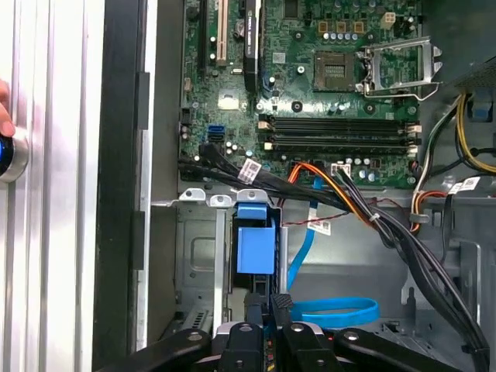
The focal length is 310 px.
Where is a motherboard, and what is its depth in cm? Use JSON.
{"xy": [276, 70], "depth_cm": 31.9}
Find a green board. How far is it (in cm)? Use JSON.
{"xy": [290, 52], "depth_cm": 31.9}
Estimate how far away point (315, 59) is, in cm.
31.7
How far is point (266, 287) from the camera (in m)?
0.178
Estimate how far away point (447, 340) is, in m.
0.265
